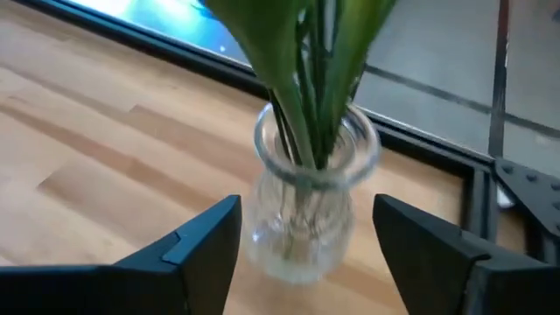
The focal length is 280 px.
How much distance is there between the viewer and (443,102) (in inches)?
64.22

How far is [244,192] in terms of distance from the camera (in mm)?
244

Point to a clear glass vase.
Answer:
[308, 206]

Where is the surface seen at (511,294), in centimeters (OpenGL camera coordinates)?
(3.9, -2.4, -4.9)

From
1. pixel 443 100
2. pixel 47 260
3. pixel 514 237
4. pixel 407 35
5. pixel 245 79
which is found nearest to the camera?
pixel 47 260

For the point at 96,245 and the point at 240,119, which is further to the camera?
the point at 240,119

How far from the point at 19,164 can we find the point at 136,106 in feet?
0.350

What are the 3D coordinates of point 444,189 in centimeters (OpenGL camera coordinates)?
(14.6, -2.8, -26.2)

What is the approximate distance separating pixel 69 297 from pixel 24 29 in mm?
459

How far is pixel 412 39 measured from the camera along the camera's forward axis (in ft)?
6.520

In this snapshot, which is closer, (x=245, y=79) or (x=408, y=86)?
(x=245, y=79)

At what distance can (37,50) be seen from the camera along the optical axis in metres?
0.327

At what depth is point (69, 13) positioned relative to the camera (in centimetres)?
35.2

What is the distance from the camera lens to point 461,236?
7.1 centimetres

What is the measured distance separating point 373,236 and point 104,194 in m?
0.223

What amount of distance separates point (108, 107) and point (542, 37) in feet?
9.704

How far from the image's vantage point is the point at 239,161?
0.262 metres

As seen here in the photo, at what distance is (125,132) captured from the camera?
0.887ft
